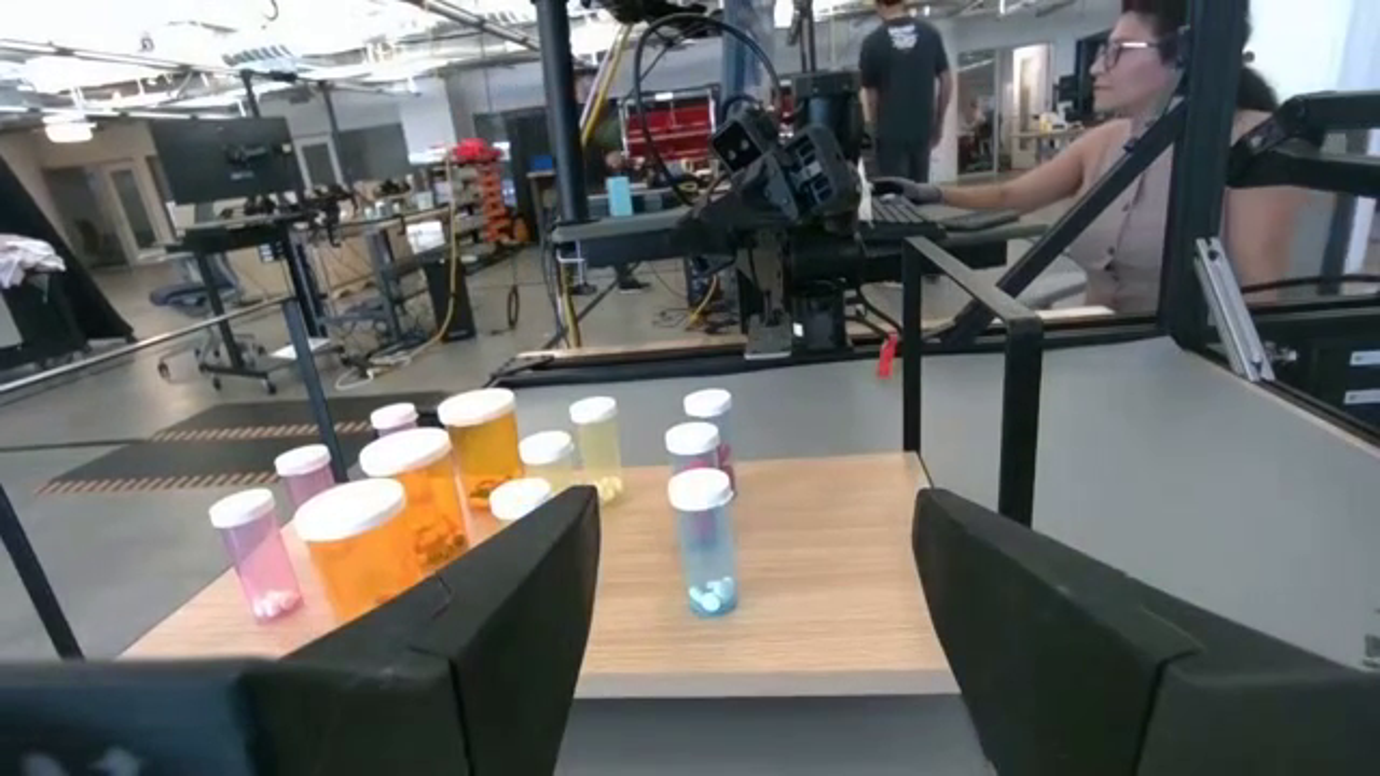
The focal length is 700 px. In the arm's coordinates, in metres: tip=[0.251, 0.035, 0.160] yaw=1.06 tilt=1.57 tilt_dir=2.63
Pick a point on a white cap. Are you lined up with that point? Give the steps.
White cap: at (348, 509)
Going straight down, the gripper lands: below the image
Offset right in the image ≈ -0.177 m
Offset up in the image ≈ 0.176 m
Image right, in the arm's axes = (cos(yaw), sin(yaw)) = (cos(1.06), sin(1.06)) = (0.489, 0.872)
Image up, in the arm's axes = (-sin(yaw), cos(yaw)) = (-0.872, 0.489)
Move = offset right × image right + offset up × image up = -0.177 × (0.489, 0.872) + 0.176 × (-0.872, 0.489) = (-0.240, -0.068) m
Goal = tip + move = (0.251, 0.035) + (-0.240, -0.068) = (0.011, -0.033) m
Length of the move = √((-0.240)² + (-0.068)²) = 0.249 m
Lined up (within 0.02 m)? 0.249 ≥ 0.02, so no
